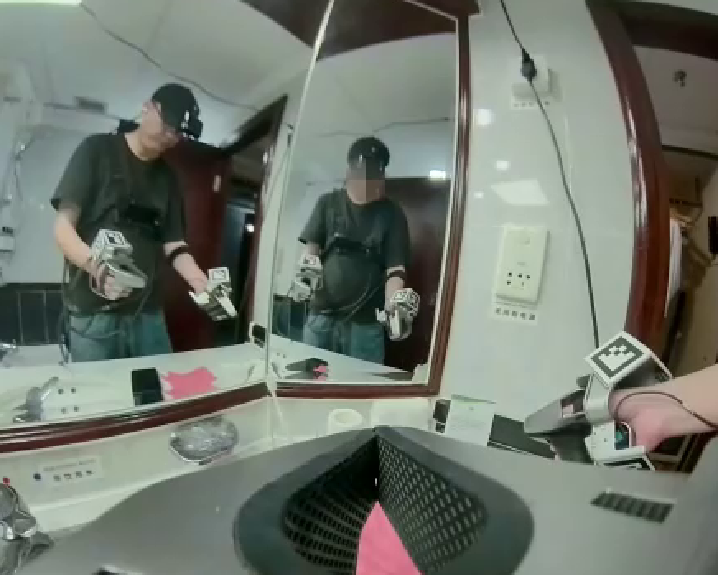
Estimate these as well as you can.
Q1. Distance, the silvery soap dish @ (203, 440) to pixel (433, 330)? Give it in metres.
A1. About 0.489 metres, straight-line.

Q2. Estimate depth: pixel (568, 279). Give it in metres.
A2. Its depth is about 0.383 metres.

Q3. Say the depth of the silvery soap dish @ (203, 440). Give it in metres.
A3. Depth: 0.307 metres.

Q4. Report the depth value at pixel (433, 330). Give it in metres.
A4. That's 0.537 metres.

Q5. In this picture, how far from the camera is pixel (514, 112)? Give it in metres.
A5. Around 0.439 metres.

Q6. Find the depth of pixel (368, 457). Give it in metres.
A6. It's 0.091 metres away.

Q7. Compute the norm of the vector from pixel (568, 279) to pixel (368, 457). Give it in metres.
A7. Best guess: 0.500 metres.

